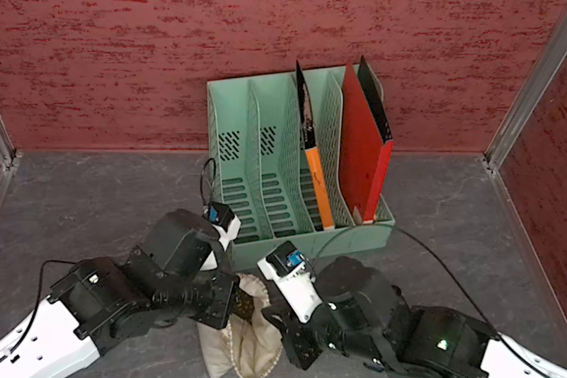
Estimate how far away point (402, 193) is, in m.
1.162
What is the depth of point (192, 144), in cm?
125.9
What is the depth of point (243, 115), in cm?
105.0
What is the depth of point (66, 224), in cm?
109.9
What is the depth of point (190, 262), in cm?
53.0
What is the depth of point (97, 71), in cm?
109.6
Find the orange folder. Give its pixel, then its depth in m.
(304, 95), 0.907 m
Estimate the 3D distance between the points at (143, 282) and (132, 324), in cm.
5.1
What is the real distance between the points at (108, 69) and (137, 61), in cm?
6.8
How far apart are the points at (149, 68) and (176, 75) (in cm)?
6.0
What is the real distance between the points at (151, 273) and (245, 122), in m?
0.605
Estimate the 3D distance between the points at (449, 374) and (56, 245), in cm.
81.2
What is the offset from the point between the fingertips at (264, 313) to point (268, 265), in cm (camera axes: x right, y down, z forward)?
-0.1, -7.7, -9.3
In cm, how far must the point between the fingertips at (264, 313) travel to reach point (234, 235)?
13.1
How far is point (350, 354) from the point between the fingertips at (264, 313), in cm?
16.4
